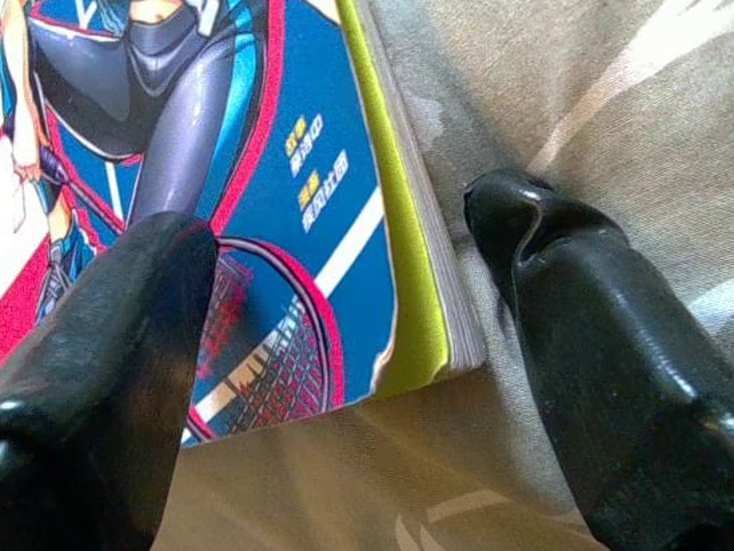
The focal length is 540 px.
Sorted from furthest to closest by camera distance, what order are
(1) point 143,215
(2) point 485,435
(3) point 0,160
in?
(3) point 0,160 > (1) point 143,215 > (2) point 485,435

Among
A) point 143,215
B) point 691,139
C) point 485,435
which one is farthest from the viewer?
point 143,215

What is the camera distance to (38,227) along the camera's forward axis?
14.9 centimetres

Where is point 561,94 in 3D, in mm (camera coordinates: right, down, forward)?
(32, -30, 90)

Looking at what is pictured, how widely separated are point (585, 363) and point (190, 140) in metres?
0.090

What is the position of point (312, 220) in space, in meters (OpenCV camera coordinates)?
(-0.010, -0.010, 0.097)

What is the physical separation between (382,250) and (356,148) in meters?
0.019

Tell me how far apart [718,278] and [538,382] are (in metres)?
0.031

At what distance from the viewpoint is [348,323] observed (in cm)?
9.1

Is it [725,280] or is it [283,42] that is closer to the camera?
[725,280]

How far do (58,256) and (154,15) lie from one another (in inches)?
2.72

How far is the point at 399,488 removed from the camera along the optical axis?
124mm

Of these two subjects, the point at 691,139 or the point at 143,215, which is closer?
the point at 691,139

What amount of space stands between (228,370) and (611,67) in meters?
0.088

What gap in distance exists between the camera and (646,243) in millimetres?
87

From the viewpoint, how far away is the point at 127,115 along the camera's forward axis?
0.417 feet

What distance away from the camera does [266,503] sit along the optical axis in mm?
150

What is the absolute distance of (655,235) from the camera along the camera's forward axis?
8.6 cm

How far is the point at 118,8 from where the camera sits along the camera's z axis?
12.7 centimetres

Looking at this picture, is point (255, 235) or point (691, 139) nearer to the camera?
point (691, 139)

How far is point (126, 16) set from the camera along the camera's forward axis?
126mm

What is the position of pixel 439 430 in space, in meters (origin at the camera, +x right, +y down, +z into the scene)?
(0.014, 0.031, 0.107)
